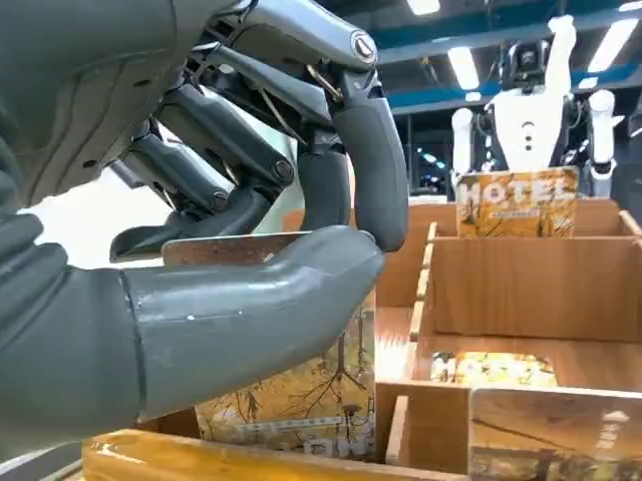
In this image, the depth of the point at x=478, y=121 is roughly 201.7 cm.
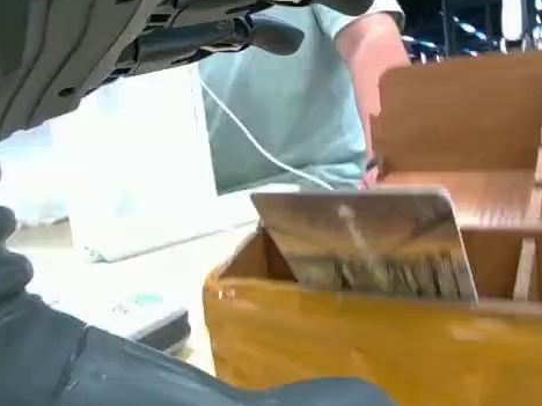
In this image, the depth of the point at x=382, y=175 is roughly 26.6 cm.
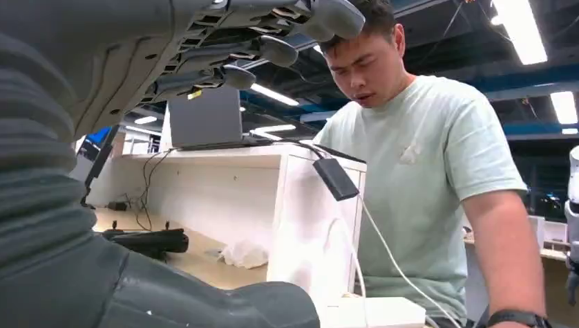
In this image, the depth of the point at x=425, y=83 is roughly 65.7 cm.
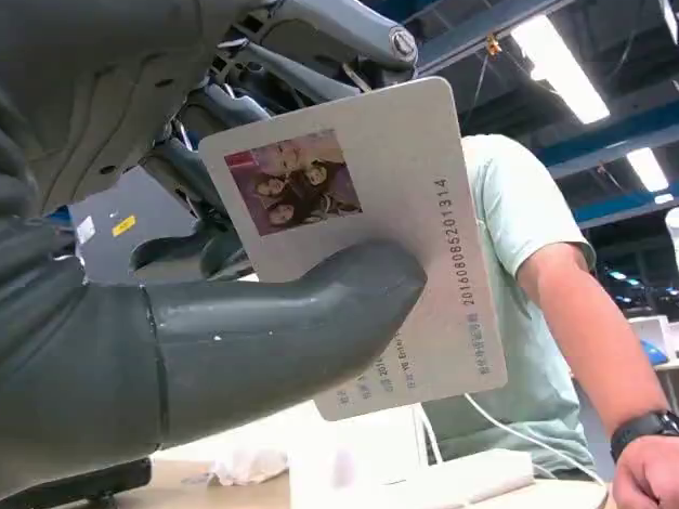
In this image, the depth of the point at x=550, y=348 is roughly 71.9 cm.
